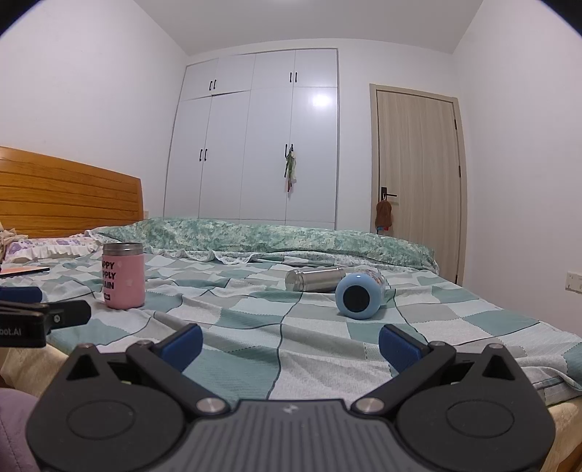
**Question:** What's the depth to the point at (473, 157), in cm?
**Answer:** Around 190.1 centimeters

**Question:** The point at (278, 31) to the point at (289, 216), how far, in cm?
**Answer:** Around 203.4 centimeters

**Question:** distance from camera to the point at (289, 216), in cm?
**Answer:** Around 231.9 centimeters

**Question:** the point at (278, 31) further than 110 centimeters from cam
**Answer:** Yes

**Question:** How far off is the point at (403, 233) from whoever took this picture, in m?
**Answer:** Around 2.183 meters

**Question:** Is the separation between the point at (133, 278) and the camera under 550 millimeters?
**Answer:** Yes

